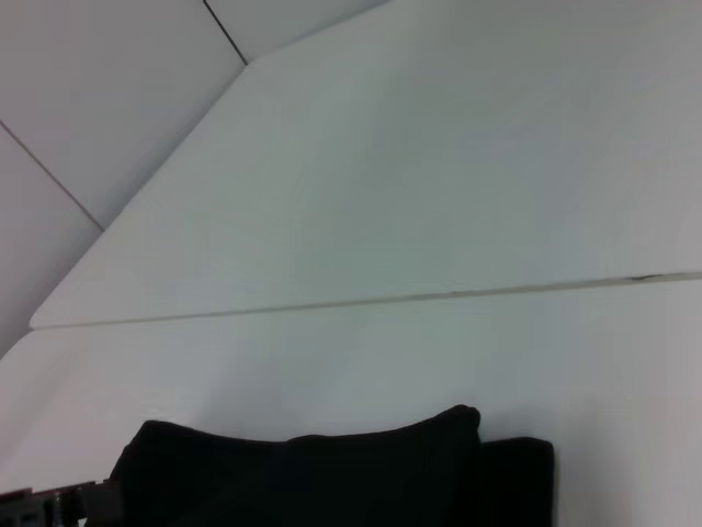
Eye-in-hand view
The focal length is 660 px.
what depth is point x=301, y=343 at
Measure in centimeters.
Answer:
It's 47.3 centimeters away.
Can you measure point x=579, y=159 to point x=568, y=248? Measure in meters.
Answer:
0.090 meters or so.
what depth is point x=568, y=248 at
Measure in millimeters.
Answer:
It's about 404 millimeters away.
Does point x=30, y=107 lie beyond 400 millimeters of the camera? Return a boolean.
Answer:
True
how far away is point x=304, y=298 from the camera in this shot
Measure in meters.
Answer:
Approximately 0.513 meters.
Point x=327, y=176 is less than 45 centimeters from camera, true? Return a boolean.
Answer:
False
